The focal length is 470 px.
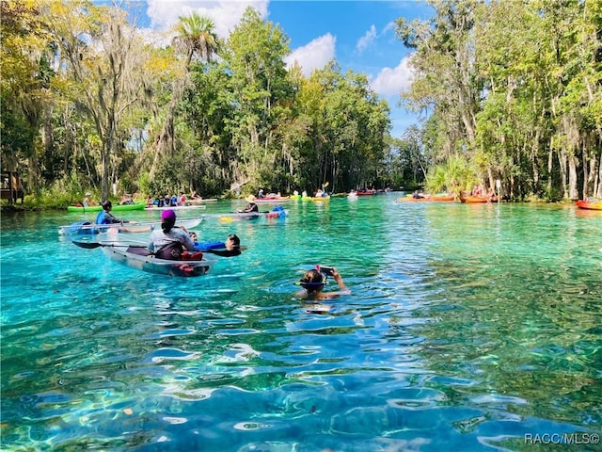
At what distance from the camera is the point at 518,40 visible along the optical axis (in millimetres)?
30875

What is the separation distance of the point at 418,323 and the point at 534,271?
4.96 m

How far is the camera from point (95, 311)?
8008 millimetres

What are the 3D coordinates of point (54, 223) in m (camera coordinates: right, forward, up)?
(-12.28, 23.27, 0.12)

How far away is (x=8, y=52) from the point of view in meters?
27.8

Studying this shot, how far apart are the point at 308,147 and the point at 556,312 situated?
5720cm

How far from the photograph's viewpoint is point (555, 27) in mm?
28625

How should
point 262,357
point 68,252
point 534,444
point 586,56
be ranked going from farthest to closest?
1. point 586,56
2. point 68,252
3. point 262,357
4. point 534,444

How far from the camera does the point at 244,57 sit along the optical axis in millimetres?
55312

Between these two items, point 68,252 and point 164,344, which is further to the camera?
point 68,252

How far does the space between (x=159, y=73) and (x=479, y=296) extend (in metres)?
37.2

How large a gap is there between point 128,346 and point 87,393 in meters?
1.44

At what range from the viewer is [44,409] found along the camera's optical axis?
4379mm

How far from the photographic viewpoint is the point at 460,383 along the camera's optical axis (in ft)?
15.4

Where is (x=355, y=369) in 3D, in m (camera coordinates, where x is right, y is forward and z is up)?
(0.59, 5.12, -1.57)

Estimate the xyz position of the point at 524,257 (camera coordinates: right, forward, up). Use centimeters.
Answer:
(575, 1205, -81)

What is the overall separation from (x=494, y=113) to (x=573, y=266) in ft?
88.3

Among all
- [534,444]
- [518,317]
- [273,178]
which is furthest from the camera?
[273,178]

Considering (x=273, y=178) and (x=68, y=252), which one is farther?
(x=273, y=178)

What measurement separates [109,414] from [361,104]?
69.8 metres

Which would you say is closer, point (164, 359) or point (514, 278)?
point (164, 359)

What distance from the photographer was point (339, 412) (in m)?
4.16

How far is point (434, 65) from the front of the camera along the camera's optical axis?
40.3m
